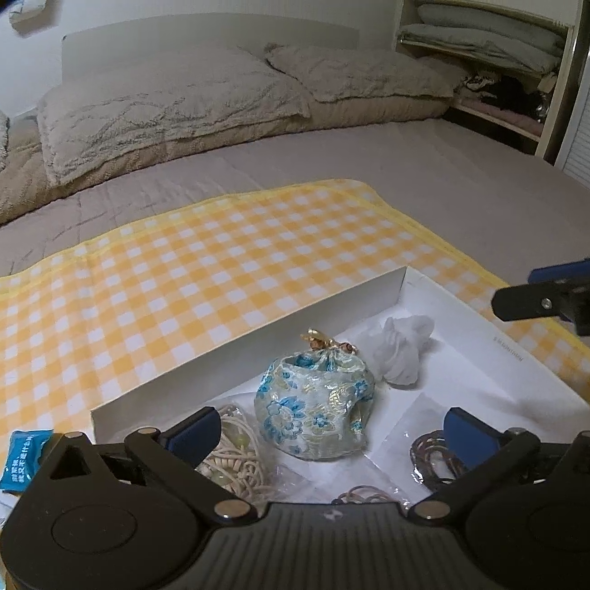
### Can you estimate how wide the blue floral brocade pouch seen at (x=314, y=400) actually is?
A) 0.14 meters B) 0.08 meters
B)

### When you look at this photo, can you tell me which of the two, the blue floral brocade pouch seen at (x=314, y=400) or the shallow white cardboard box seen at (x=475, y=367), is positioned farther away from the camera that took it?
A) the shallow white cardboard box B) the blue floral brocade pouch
A)

